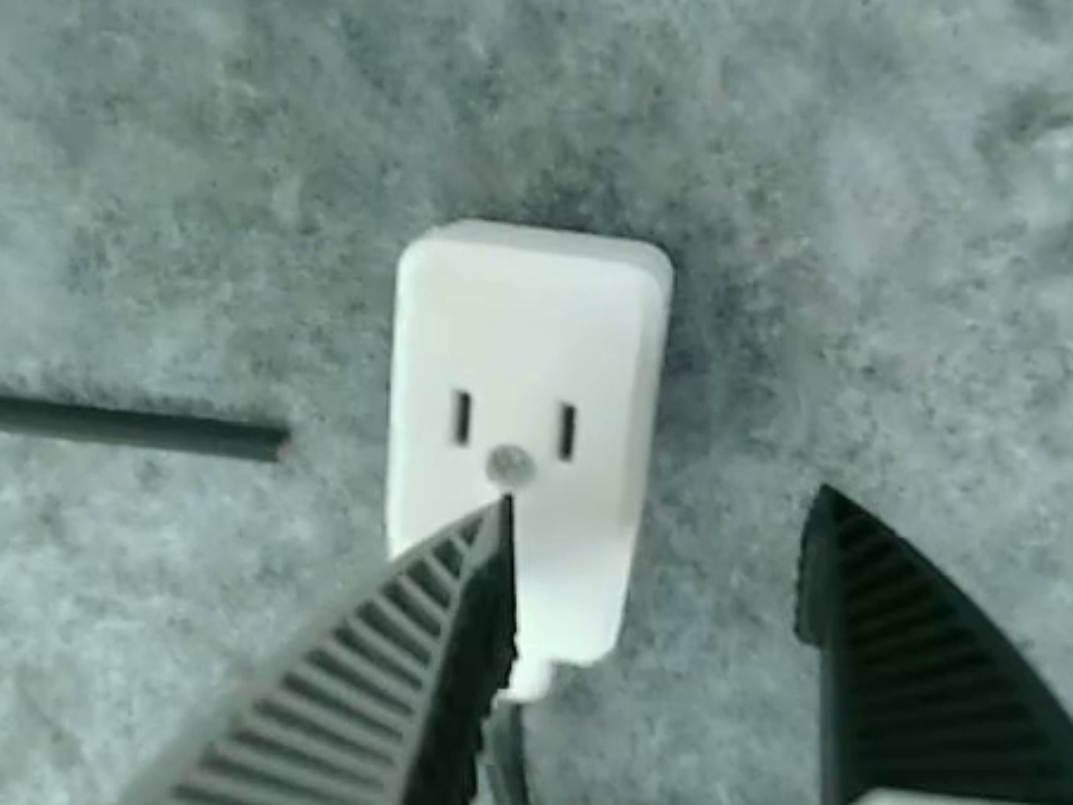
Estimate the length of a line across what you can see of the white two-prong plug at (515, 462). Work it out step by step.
Actual span ~ 2.9 cm
Opposite edges: (388, 447), (644, 479)
Span in pixels = sqrt((644 - 388)**2 + (479 - 447)**2) = 258 px
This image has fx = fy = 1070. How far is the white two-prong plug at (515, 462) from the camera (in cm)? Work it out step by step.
Distance = focal length * actual span / span in pixels = 1070 * 2.9 / 258 = 12.0 cm
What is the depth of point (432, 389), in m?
0.116
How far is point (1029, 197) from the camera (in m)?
0.117
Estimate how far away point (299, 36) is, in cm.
11.9
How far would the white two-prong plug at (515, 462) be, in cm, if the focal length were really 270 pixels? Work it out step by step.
Distance = focal length * actual span / span in pixels = 270 * 2.9 / 258 = 3.0 cm
